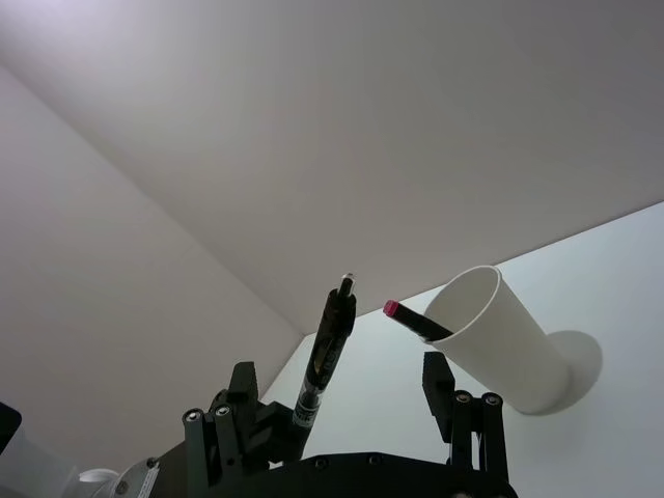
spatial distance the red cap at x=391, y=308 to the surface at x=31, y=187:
0.867m
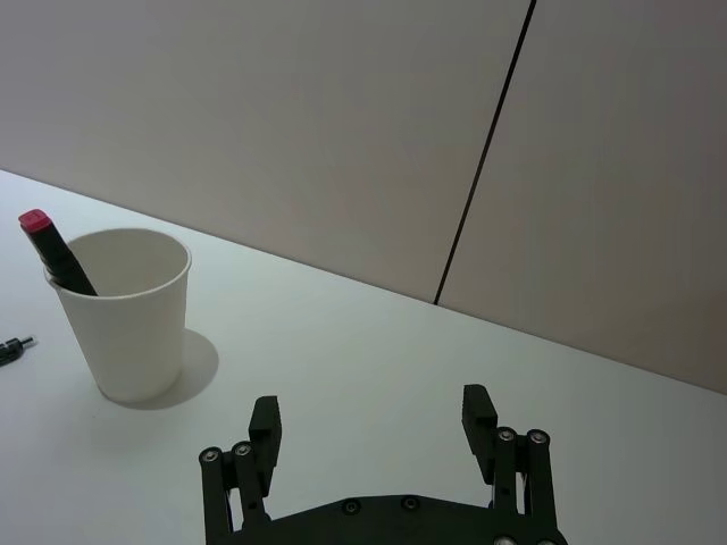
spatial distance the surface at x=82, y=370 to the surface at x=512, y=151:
0.413m
